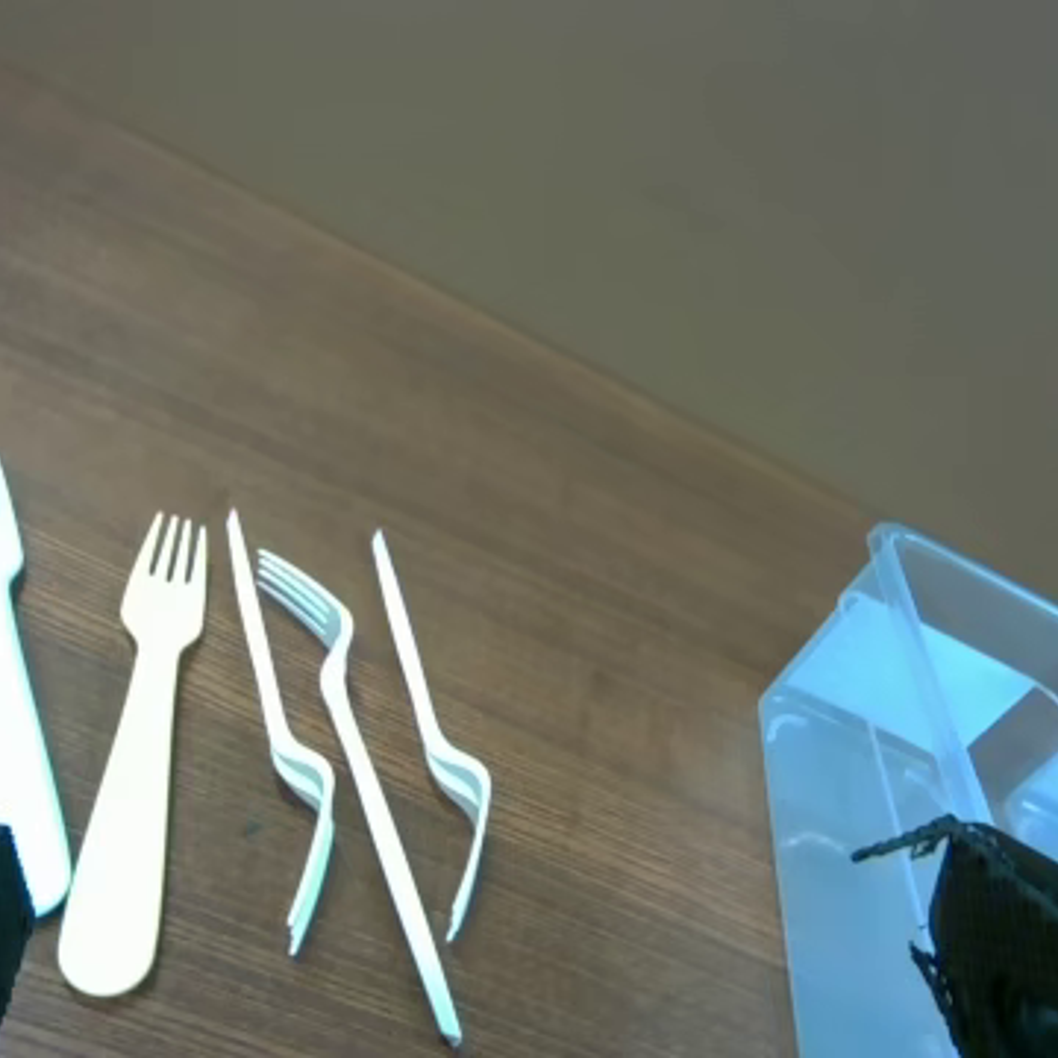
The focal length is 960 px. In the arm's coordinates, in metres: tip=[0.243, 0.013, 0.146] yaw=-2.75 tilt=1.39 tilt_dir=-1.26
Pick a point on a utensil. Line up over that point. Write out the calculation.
Utensil: at (113, 915)
Where the gripper would land: below the picture
Offset right in the picture: about -0.025 m
Offset up in the picture: about 0.073 m
Picture right, in the arm's axes = (cos(yaw), sin(yaw)) = (cos(-2.75), sin(-2.75)) = (-0.924, -0.382)
Picture up, in the arm's axes = (-sin(yaw), cos(yaw)) = (0.382, -0.924)
Move = offset right * picture right + offset up * picture up = -0.025 * (-0.924, -0.382) + 0.073 * (0.382, -0.924) = (0.051, -0.058) m
Target = tip + move = (0.243, 0.013) + (0.051, -0.058) = (0.294, -0.045) m
Length of the move = sqrt(0.051^2 + (-0.058)^2) = 0.077 m
Lined up before moving (within 0.02 m)? 0.077 >= 0.02, so no
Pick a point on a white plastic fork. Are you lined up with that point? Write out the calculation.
White plastic fork: at (301, 765)
Where the gripper would land: below the picture
Offset right in the picture: about 0.013 m
Offset up in the picture: about 0.131 m
Picture right, in the arm's axes = (cos(yaw), sin(yaw)) = (cos(-2.75), sin(-2.75)) = (-0.924, -0.382)
Picture up, in the arm's axes = (-sin(yaw), cos(yaw)) = (0.382, -0.924)
Move = offset right * picture right + offset up * picture up = 0.013 * (-0.924, -0.382) + 0.131 * (0.382, -0.924) = (0.038, -0.126) m
Target = tip + move = (0.243, 0.013) + (0.038, -0.126) = (0.281, -0.113) m
Length of the move = sqrt(0.038^2 + (-0.126)^2) = 0.132 m
Lined up (within 0.02 m)? 0.132 >= 0.02, so no
